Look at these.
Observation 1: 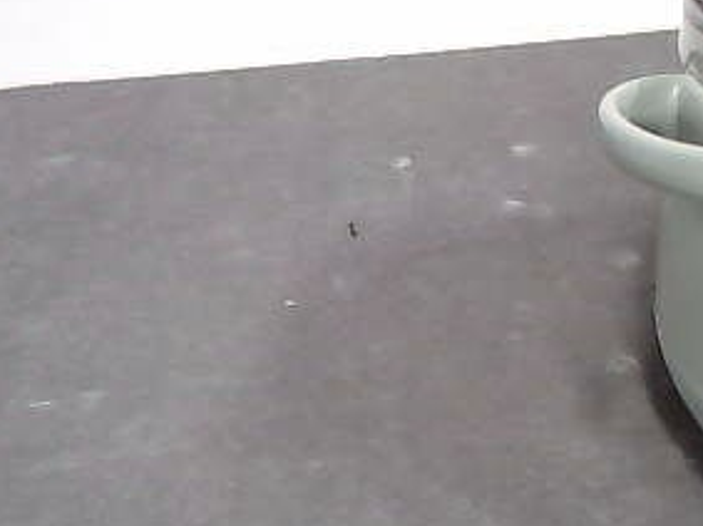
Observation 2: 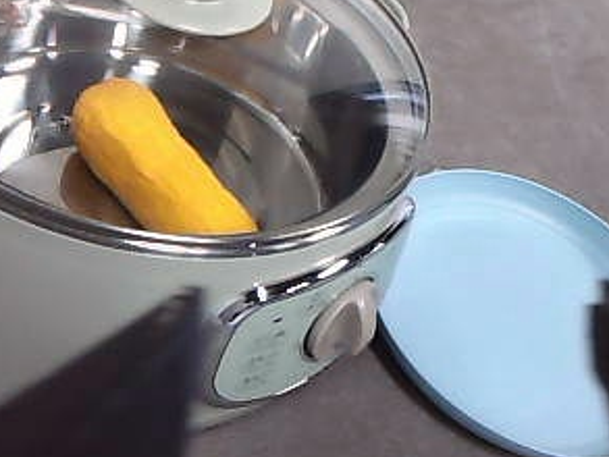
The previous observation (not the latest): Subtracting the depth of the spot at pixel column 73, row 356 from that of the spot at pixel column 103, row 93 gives 12.6 inches.
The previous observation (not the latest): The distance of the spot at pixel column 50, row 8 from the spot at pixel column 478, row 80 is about 11.1 inches.
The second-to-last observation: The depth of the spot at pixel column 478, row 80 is 28.4 inches.
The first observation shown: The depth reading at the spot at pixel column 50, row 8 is 31.0 inches.
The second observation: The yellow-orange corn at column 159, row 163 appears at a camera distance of 16.5 inches.
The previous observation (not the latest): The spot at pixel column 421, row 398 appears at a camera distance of 15.5 inches.
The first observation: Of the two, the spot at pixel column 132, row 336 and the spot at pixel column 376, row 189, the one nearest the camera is the spot at pixel column 132, row 336.
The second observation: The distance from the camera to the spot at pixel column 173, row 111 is 19.4 inches.
